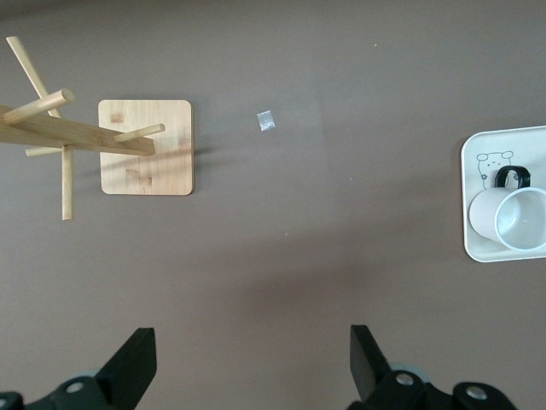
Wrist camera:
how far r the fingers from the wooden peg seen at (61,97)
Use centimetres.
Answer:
21
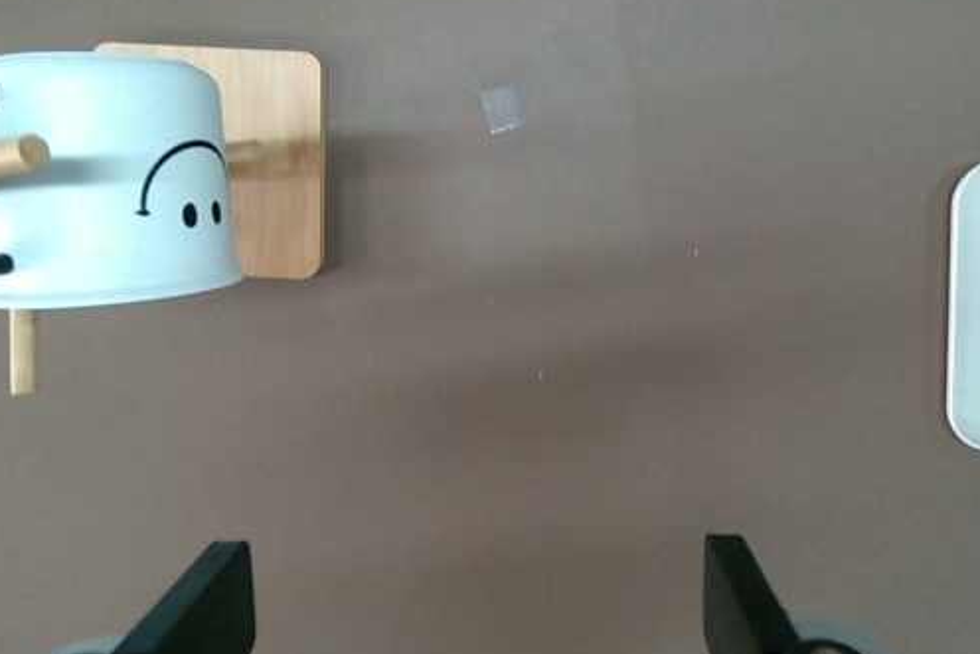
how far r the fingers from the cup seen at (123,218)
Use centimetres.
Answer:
18
